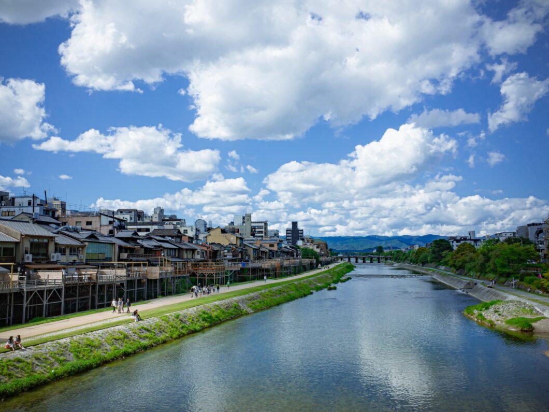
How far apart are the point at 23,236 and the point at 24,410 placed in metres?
25.8

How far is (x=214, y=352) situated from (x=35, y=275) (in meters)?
19.0

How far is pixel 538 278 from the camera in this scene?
6289 cm

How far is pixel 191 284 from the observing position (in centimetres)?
7016

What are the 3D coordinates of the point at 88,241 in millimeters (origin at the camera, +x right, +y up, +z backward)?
(-24891, -4795, -52258)

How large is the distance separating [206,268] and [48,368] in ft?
149

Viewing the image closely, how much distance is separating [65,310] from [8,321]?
24.9ft

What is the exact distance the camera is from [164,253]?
6902 centimetres

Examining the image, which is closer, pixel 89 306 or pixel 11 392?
pixel 11 392

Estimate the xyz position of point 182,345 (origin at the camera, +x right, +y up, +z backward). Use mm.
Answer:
(-7962, -12023, -33873)

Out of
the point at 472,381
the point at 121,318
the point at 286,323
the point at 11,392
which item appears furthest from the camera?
the point at 286,323

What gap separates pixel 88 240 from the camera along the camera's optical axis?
2072 inches

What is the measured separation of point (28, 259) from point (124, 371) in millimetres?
21430

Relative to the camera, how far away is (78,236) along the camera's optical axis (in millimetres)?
51292

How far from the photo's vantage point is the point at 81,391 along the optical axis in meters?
22.5

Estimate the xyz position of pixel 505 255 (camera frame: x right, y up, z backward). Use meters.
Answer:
(42.37, -9.18, -74.58)

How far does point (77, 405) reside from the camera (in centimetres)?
2058

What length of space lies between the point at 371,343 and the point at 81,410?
24102 millimetres

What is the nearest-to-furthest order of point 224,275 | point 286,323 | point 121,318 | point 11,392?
1. point 11,392
2. point 121,318
3. point 286,323
4. point 224,275

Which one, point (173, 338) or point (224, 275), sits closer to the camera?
point (173, 338)

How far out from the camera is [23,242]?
133 feet

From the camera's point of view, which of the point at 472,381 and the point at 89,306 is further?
the point at 89,306

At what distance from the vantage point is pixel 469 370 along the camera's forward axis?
27944mm
